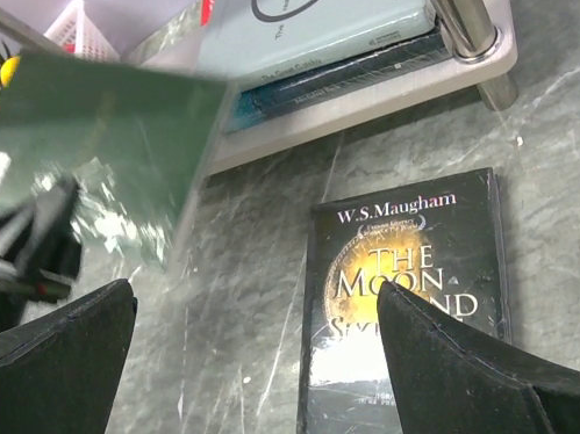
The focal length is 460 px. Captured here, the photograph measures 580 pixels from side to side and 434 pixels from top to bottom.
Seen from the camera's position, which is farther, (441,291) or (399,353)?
(441,291)

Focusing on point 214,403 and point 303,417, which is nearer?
point 303,417

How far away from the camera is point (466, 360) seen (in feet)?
0.275

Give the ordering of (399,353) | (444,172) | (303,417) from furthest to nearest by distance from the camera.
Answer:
(444,172) → (303,417) → (399,353)

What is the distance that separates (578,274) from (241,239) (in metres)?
0.292

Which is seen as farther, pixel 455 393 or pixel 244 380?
pixel 244 380

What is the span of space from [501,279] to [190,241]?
333mm

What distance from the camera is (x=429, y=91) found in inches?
12.73

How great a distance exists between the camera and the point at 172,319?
0.488 metres

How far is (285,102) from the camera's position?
0.379m

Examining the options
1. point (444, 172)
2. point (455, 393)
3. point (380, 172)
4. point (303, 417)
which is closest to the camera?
point (455, 393)

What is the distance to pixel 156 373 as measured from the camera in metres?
0.474

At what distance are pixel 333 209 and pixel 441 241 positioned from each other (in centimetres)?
9.9

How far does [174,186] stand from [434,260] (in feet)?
0.627

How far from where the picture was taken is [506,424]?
0.223 feet

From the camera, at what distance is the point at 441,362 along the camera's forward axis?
0.094 metres

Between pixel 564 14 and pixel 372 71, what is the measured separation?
0.151 metres

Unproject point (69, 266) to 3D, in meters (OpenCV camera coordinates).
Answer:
(-0.175, 0.039, 0.351)

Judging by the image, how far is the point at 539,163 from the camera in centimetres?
32.0

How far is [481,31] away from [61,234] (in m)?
0.322

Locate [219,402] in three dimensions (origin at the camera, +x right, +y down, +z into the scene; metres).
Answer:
(-0.065, 0.171, 0.411)

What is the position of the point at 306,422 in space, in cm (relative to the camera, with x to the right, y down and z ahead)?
(1.2, 15.2, 33.1)

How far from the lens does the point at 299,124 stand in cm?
38.1
